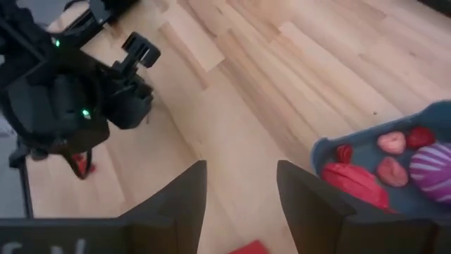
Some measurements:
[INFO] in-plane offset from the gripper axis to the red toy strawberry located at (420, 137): 204 mm to the right, 40 mm down
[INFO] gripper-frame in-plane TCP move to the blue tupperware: 188 mm to the right, 102 mm down
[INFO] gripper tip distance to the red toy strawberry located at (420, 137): 247 mm
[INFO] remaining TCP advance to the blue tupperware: 104 mm
